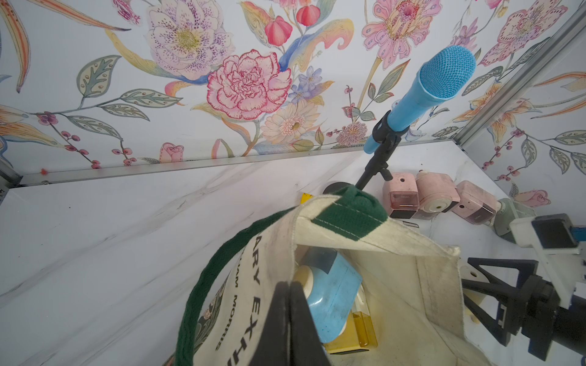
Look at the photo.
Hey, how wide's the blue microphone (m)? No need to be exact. 0.04 metres
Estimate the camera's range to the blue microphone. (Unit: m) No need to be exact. It's 0.21 metres away.
